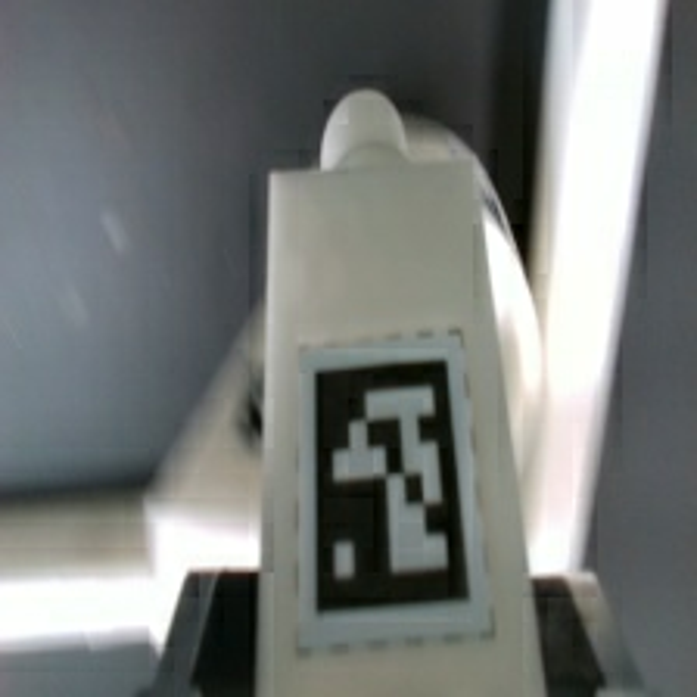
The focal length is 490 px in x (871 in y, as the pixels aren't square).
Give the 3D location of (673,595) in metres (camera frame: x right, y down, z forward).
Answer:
(0.169, 0.075, 0.259)

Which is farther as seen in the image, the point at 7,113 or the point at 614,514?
the point at 614,514

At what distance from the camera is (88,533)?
229 millimetres

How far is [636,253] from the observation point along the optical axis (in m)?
0.197

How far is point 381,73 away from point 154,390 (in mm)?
126

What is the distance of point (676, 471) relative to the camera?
0.762 feet

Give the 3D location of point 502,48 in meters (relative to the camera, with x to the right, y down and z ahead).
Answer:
(0.052, -0.058, 0.173)

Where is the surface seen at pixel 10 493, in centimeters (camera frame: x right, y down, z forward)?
(-16.5, 4.1, 23.7)

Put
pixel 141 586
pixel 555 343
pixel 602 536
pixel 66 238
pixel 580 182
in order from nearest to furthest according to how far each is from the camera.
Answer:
pixel 580 182
pixel 555 343
pixel 66 238
pixel 141 586
pixel 602 536

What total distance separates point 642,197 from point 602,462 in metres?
0.076

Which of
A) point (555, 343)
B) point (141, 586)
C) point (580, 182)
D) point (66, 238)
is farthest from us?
point (141, 586)

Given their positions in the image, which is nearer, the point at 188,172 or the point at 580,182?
the point at 580,182

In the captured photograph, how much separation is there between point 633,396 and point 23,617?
0.927 feet

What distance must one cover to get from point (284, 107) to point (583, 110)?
10.0 centimetres

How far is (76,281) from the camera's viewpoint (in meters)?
0.202

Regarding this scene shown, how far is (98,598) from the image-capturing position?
8.75 inches

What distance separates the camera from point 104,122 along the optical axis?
18.2cm

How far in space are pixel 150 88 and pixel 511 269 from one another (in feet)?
0.435

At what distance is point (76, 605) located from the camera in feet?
0.734

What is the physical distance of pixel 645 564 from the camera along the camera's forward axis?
25.2 cm

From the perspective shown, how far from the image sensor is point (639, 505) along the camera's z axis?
23.9cm

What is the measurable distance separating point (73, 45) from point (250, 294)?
0.079 metres
